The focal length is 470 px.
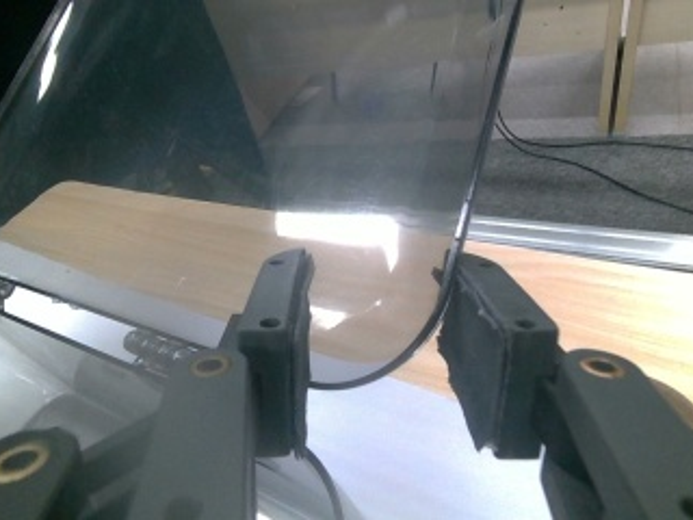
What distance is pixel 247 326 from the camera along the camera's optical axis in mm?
74

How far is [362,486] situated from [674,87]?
1.492m

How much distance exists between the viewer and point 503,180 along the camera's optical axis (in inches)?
49.84

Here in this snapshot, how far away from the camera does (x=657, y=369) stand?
0.198m

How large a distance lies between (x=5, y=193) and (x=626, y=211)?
1185 millimetres

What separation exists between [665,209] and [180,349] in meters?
1.216

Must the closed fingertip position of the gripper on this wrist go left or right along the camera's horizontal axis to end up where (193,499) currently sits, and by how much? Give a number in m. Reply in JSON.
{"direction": "left", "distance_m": 0.022}

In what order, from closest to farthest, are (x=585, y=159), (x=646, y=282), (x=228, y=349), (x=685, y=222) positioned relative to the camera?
1. (x=228, y=349)
2. (x=646, y=282)
3. (x=685, y=222)
4. (x=585, y=159)

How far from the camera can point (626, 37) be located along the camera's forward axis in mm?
1059

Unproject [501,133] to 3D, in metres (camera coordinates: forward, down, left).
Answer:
(1.397, -0.375, -0.456)

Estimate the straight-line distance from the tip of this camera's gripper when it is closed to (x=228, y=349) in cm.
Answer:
4.7

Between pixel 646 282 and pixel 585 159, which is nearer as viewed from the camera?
pixel 646 282

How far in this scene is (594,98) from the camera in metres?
1.339

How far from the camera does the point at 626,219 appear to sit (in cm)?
106.9

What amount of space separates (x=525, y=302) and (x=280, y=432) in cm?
4.5

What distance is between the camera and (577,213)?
44.16 inches

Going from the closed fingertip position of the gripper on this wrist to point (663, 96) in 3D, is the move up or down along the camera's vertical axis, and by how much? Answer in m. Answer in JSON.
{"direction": "up", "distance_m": 0.440}

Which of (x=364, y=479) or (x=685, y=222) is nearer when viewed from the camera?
(x=364, y=479)

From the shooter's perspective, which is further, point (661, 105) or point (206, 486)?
point (661, 105)

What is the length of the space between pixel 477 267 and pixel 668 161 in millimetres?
1310

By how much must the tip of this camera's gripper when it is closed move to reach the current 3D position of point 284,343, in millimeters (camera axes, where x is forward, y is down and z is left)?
(-40, 7, 16)

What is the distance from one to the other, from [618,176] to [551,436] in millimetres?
1279

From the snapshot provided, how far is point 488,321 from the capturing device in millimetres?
76

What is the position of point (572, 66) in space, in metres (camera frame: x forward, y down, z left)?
(1.444, -0.593, -0.690)

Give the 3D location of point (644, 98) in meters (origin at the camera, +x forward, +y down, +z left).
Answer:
(1.225, -0.417, -0.769)

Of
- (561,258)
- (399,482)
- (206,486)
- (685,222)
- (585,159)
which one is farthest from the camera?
(585,159)

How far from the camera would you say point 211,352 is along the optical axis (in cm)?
7.2
